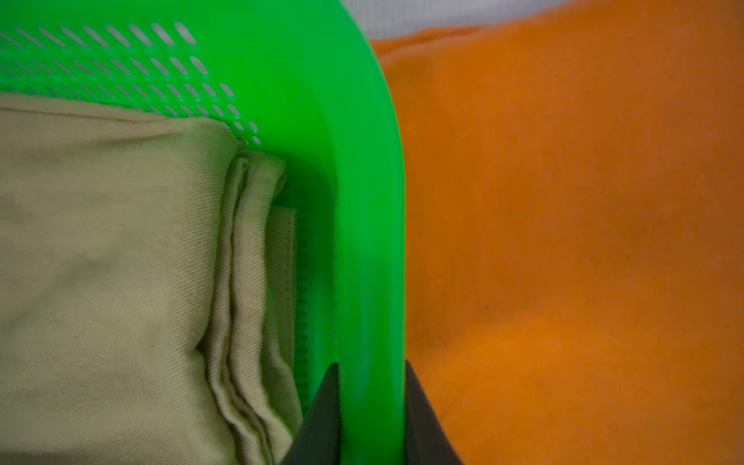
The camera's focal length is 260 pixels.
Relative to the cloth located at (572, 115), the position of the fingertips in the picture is lower.
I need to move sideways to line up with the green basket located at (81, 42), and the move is 4.0in left.
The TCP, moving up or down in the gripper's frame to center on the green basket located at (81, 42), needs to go 4.0in up.
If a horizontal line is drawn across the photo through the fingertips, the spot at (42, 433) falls below it.
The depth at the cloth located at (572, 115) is 5.8in.
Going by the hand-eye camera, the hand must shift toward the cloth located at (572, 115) up.
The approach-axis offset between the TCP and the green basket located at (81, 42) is 1.8in.
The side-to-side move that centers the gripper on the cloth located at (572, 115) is 4.5in right.
